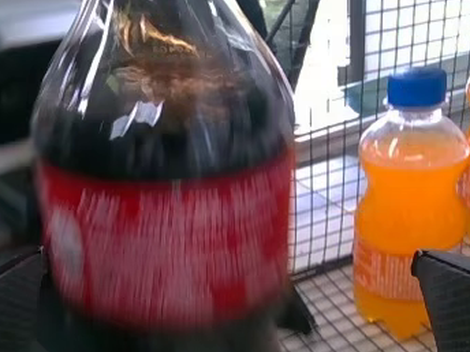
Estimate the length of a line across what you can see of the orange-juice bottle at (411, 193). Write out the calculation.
Physical span ≈ 16.3 cm
Endpoints: (404, 337), (418, 69)
Span in pixels = √((418 - 404)² + (337 - 69)²) = 268 px
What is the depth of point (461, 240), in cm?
31.3
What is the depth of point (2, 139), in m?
0.151
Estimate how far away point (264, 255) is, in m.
0.114
